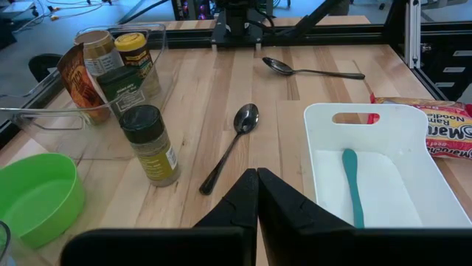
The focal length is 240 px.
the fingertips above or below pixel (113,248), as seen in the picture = above
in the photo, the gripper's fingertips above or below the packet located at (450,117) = below
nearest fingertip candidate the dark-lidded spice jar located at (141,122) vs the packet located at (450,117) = dark-lidded spice jar
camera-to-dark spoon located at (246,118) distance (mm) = 378
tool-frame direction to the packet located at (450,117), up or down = down
